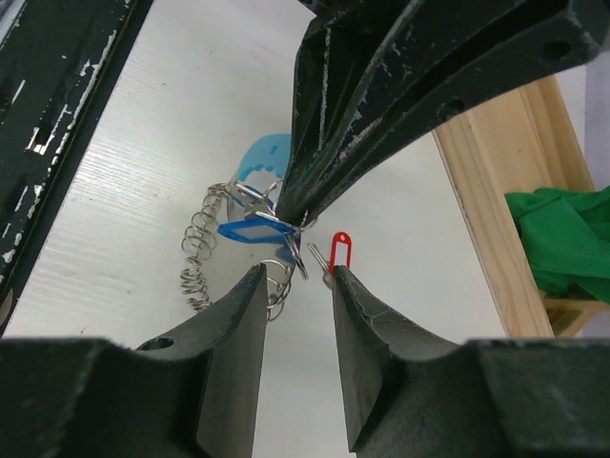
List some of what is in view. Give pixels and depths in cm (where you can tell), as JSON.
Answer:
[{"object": "keyring", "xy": [195, 262]}, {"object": "keys", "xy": [315, 256], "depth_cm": 36.2}]

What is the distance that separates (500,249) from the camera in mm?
448

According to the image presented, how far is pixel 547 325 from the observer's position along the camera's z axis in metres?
0.433

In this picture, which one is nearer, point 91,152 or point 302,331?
point 91,152

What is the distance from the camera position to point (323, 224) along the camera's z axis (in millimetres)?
374

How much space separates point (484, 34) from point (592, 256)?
0.391 m

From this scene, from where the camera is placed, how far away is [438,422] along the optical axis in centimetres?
4.2

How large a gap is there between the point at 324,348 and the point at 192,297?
13.4cm

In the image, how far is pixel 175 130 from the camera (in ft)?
1.047

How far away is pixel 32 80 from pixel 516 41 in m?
0.317

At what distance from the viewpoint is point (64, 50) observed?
11.24 inches

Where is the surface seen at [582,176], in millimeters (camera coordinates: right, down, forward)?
(411, -79, 544)

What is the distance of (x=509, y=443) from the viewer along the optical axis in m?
0.029

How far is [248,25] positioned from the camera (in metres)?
0.369

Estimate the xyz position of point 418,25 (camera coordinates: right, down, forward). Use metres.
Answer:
(0.031, -0.056, 0.101)

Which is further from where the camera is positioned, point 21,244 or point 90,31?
point 90,31

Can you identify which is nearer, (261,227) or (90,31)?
(261,227)

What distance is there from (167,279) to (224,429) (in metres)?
0.248
